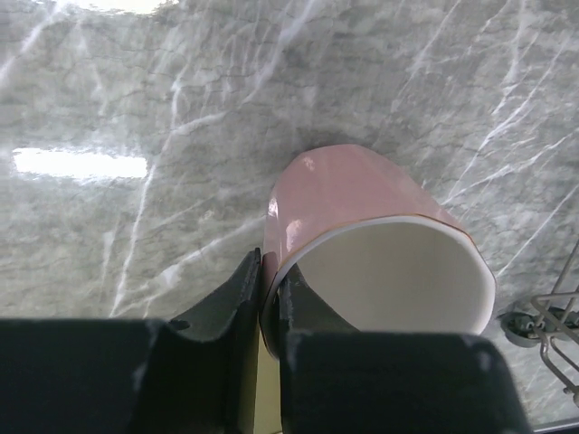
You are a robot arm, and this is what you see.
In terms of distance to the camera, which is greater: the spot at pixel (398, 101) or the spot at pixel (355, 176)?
It would be the spot at pixel (398, 101).

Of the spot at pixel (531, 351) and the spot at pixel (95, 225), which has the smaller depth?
The nearer one is the spot at pixel (95, 225).

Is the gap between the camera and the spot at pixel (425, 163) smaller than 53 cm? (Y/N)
Y

